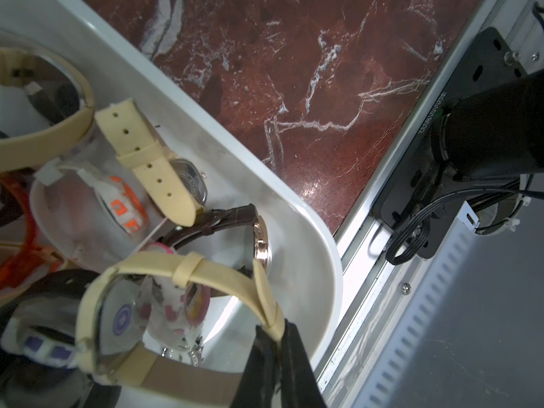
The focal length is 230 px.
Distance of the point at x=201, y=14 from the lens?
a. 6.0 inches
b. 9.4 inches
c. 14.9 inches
a. 6.0 inches
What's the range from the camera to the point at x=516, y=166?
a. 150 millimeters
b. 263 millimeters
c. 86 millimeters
a. 150 millimeters
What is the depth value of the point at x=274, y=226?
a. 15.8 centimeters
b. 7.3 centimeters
a. 15.8 centimeters
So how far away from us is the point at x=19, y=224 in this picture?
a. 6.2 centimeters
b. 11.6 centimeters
b. 11.6 centimeters
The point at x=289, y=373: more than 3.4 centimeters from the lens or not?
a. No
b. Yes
b. Yes
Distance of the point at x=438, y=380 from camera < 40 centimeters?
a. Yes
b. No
a. Yes
